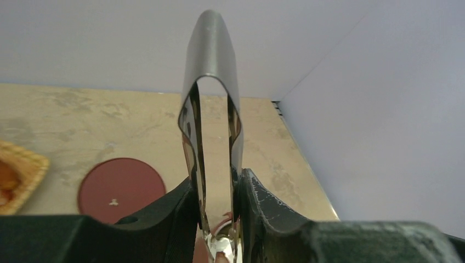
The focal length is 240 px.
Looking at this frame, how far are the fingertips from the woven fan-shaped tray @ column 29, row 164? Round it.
14 in
